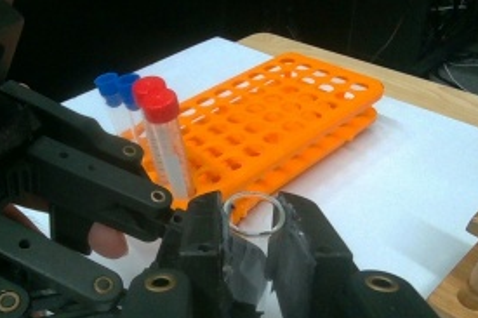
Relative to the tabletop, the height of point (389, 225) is 0.0 centimetres.
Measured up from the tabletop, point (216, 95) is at 4.4 centimetres.
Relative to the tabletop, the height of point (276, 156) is 4.6 centimetres.
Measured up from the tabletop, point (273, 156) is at 4.7 centimetres.
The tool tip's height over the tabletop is 13.9 centimetres.
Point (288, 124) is 4.6 centimetres above the tabletop.
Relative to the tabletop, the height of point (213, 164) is 4.8 centimetres.
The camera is 22.4 centimetres above the tabletop.
